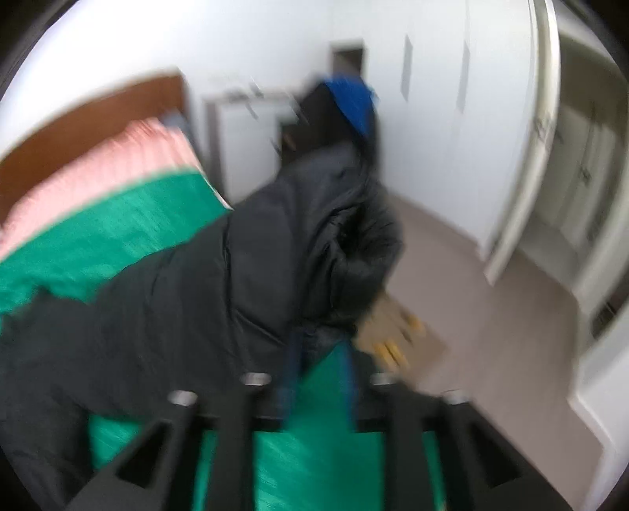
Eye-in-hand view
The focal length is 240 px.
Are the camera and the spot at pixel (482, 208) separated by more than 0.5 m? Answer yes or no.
yes
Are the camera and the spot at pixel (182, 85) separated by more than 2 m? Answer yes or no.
no
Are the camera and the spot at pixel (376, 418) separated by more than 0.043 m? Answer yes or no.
yes
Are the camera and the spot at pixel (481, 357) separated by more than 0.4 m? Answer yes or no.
yes
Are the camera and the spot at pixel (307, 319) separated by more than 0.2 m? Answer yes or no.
no
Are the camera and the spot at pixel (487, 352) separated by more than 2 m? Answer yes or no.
no
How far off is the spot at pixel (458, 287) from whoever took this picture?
1.050 m
